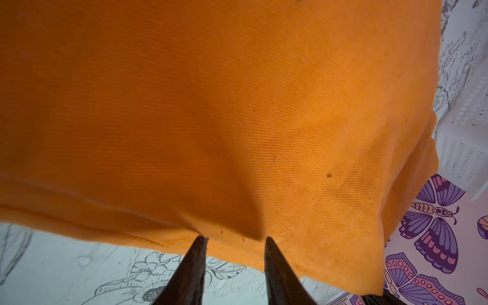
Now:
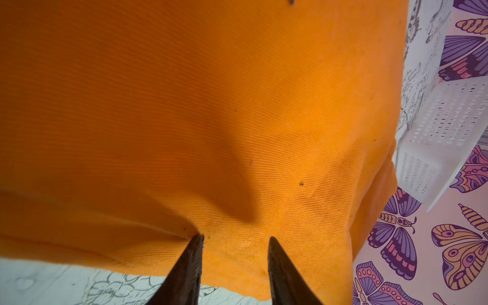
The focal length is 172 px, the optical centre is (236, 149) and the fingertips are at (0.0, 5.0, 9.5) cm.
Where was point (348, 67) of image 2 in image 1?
[369, 49]
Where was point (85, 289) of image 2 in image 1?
[128, 267]
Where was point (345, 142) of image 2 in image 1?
[373, 127]
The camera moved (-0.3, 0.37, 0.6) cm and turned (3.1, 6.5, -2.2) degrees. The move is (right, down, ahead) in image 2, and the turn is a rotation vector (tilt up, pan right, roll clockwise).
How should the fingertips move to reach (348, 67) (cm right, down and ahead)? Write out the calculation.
In image 1: (369, 49)
Lens distortion: small
Without the rotation = (369, 49) rotated by (-3.1, -6.5, 2.2) degrees = (340, 72)
Parallax in x = 340 - 348 = -8 px, too small to triangulate
Depth by eye ≈ 9.1 cm
Right of the camera ≈ 6.0 cm
Down from the camera ≈ -4.1 cm
Offset = (right, down, depth) - fingertips = (6.0, -4.1, 9.1) - (0.0, 5.0, 9.5) = (6.0, -9.1, -0.4) cm
Would closing now pinch that exact spot? no
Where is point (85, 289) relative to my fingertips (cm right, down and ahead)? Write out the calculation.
In image 1: (128, 267)
Lens distortion: small
Without the rotation = (128, 267) rotated by (-3.1, -6.5, 2.2) degrees = (88, 287)
Parallax in x = 88 - 85 = 3 px, too small to triangulate
Depth by eye ≈ 9.4 cm
Right of the camera ≈ -8.3 cm
Down from the camera ≈ 7.2 cm
Offset = (right, down, depth) - fingertips = (-8.3, 7.2, 9.4) - (0.0, 5.0, 9.5) = (-8.3, 2.2, -0.1) cm
Would closing now pinch that exact spot? no
